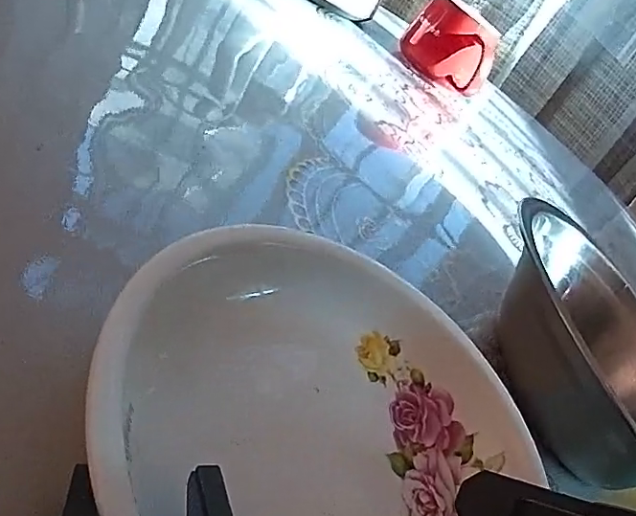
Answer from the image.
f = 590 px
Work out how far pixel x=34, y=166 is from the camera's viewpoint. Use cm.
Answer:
approx. 18.5 cm
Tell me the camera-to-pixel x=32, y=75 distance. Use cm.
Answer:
approx. 22.3 cm
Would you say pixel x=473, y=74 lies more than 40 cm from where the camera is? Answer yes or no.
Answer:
yes
